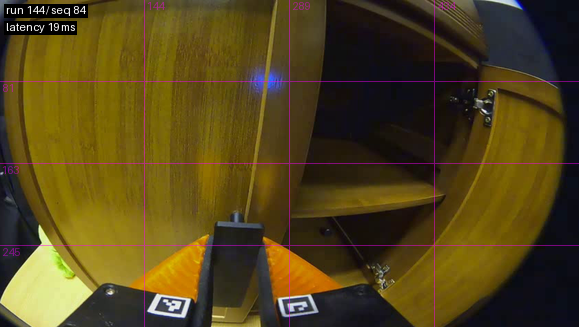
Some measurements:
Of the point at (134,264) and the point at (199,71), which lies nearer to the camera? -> point at (199,71)
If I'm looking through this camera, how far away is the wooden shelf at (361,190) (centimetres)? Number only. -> 24.5
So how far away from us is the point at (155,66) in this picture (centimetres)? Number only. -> 9.8
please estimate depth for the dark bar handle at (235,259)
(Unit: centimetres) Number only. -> 12.1
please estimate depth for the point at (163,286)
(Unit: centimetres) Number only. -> 7.3
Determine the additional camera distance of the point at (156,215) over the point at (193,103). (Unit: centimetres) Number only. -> 3.1
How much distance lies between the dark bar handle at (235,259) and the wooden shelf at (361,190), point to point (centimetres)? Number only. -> 17.0
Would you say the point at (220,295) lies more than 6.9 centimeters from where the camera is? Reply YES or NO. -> YES
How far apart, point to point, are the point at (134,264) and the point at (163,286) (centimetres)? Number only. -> 15.8
